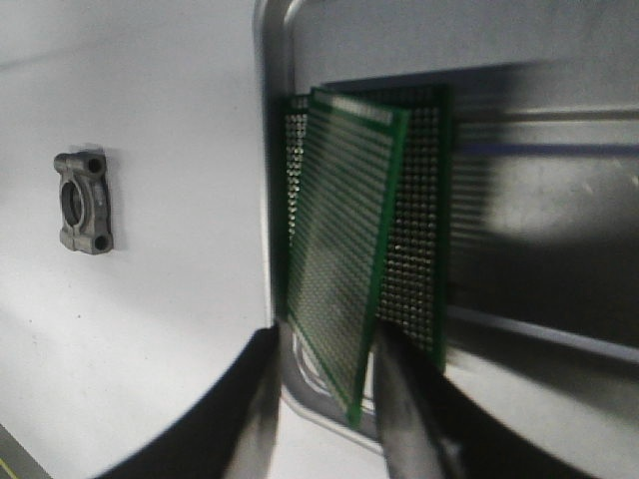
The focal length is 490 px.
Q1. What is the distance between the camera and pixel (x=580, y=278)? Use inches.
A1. Close to 4.4 in.

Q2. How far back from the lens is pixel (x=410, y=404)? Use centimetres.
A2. It's about 7.9 cm away.

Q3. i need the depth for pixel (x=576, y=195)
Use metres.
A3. The depth is 0.109 m.

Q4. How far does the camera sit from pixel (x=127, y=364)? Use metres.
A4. Estimated at 0.274 m.

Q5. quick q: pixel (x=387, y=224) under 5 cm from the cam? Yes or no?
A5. no

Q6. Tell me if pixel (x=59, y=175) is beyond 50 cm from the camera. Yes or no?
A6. no

